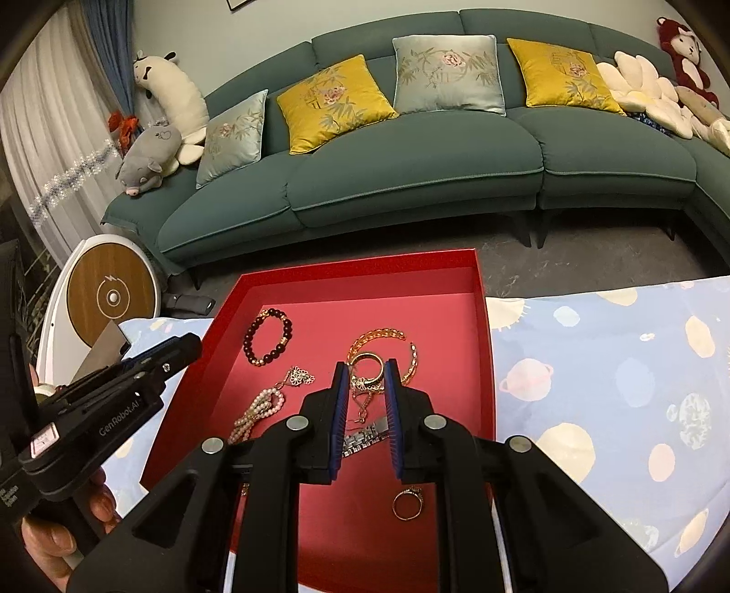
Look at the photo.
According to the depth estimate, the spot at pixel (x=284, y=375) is 9 inches from the camera.
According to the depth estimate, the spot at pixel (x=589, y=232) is 29 inches from the camera.
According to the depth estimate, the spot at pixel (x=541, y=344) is 7 inches from the camera.
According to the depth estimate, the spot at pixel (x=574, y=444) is 5 inches from the camera.
